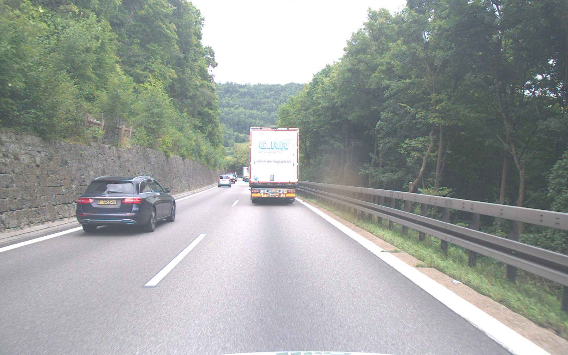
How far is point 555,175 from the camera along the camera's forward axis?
12.7 m

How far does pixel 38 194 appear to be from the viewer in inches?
558

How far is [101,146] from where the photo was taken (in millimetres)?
20947

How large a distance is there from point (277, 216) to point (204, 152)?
45.6 m

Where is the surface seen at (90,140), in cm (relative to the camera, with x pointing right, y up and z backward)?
(-819, 135, -1977)

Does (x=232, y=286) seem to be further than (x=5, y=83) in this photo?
No

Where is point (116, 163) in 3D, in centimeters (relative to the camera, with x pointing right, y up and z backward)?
(-811, 52, -2251)

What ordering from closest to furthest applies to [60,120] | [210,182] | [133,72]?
[60,120], [133,72], [210,182]

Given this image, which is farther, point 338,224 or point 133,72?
point 133,72

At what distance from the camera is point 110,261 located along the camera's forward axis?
8746 millimetres

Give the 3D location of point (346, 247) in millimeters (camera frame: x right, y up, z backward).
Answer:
(1311, -1562, -10758)

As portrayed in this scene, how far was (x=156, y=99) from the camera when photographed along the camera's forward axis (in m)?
31.4

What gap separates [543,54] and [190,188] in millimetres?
35348

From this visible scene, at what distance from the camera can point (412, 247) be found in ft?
33.0

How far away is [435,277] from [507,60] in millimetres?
14814

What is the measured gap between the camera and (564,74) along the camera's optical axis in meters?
14.4

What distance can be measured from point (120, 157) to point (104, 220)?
1309 cm

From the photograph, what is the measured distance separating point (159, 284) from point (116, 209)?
4629mm

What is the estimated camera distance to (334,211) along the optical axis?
21160mm

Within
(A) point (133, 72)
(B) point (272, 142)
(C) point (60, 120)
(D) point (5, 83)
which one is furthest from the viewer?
(A) point (133, 72)

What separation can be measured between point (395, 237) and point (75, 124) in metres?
13.9

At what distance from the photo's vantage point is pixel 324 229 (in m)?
14.5

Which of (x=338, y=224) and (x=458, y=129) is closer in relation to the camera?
(x=338, y=224)
